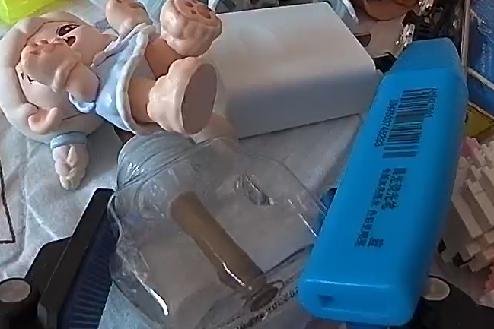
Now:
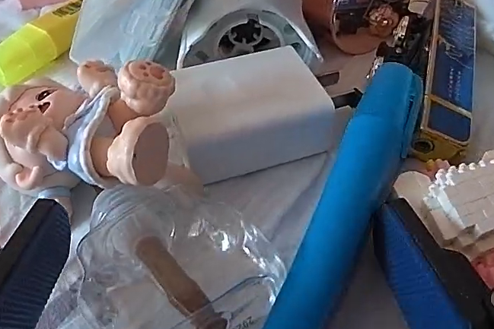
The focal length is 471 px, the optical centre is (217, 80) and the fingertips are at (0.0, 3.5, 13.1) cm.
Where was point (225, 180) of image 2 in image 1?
[255, 135]
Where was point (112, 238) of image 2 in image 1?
[146, 193]
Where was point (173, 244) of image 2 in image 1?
[210, 201]
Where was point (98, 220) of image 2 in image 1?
[129, 172]
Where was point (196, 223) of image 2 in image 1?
[231, 180]
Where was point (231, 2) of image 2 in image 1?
out of view
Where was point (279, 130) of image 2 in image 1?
[319, 86]
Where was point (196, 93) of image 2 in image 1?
[233, 40]
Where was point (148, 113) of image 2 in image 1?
[193, 54]
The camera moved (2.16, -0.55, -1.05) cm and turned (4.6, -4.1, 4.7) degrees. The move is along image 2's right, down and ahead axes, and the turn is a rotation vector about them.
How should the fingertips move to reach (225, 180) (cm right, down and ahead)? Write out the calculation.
In image 1: (255, 135)
Lens distortion: small
Corrected for the turn = (255, 135) rotated by (-4.6, 4.1, -4.7) degrees = (296, 170)
Shift in x = 296 - 225 = 71 px
Pixels from centre = 296 - 217 = 79 px
Depth = (focal length × move right - pixels from centre × move ahead) / shift = (471 × 2.16 - 79 × (-1.05)) / 71 = (1017.36 - (-82.95)) / 71 = 1100.31 / 71 = 15.5 cm
Right of the camera = (x - centre x) × depth / focal length = (225 - 217) × 15.5 / 471 = 0.3 cm
Down from the camera = (y - centre y) × depth / focal length = (180 - 80) × 15.5 / 471 = 3.3 cm
From the fingertips = (right, down, depth) - fingertips = (0.3, 3.3, 15.5) - (0.0, 3.5, 13.1) = (0.3, -0.2, 2.4) cm
Between the fingers? no
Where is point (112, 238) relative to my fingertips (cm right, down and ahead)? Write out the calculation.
In image 1: (146, 193)
Lens distortion: significant, but it mostly cancels in the depth
Corrected for the turn = (146, 193) rotated by (-4.6, 4.1, -4.7) degrees = (190, 237)
Shift in x = 190 - 112 = 78 px
Pixels from centre = 190 - 217 = -27 px
Depth = (focal length × move right - pixels from centre × move ahead) / shift = (471 × 2.16 - (-27) × (-1.05)) / 78 = (1017.36 - 28.35) / 78 = 989.01 / 78 = 12.7 cm
Right of the camera ≈ -3.0 cm
Down from the camera ≈ 4.5 cm
From the fingertips = (right, down, depth) - fingertips = (-3.0, 4.5, 12.7) - (0.0, 3.5, 13.1) = (-3.0, 1.0, -0.4) cm
Between the fingers? maybe
